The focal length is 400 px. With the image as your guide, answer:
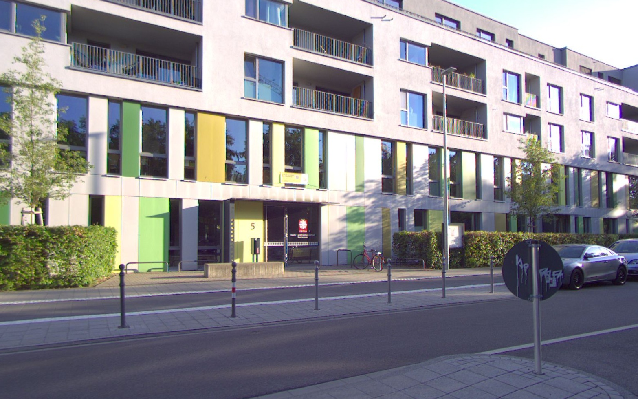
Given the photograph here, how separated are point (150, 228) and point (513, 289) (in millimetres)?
14782

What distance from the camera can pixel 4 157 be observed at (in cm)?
1198

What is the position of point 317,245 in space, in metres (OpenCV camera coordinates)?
(-0.12, 2.27, 20.24)

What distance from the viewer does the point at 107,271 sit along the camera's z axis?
47.7 ft

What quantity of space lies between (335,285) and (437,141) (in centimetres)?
1582

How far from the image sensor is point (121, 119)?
1575 cm

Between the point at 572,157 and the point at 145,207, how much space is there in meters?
31.8

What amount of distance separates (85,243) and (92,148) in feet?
17.2

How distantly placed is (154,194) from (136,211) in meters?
0.97

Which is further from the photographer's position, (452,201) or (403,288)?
(452,201)

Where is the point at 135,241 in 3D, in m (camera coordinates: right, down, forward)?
(-7.38, 1.63, 15.66)

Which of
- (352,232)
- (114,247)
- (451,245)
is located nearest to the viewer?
(114,247)

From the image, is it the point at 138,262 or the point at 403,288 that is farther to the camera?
the point at 138,262

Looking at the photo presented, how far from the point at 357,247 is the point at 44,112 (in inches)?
593

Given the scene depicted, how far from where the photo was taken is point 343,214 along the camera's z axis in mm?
21101

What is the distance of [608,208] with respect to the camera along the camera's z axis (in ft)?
117

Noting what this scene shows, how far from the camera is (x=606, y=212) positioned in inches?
1391

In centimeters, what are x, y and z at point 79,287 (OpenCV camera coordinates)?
(-655, 230, 1051)

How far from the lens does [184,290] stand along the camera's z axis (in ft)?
33.5

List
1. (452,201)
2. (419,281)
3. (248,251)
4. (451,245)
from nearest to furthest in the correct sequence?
(419,281) < (248,251) < (451,245) < (452,201)

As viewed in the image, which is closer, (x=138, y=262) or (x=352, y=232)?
(x=138, y=262)

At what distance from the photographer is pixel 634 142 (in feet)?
132

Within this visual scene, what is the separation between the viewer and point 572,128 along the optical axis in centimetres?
3310
